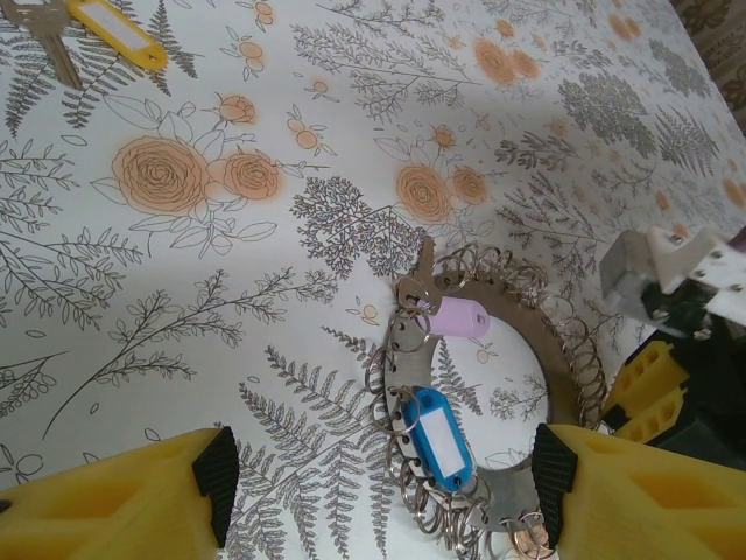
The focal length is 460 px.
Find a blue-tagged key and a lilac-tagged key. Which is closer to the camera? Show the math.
Blue-tagged key: at (438, 442), depth ≈ 21.3 cm
Lilac-tagged key: at (459, 317), depth ≈ 25.8 cm
Compare the depths: 21.3 < 25.8
Answer: blue-tagged key
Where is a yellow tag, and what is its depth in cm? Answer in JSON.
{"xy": [125, 41], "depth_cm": 21.6}
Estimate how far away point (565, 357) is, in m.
0.289
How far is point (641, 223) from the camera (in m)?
0.401
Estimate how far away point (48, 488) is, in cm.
6.8
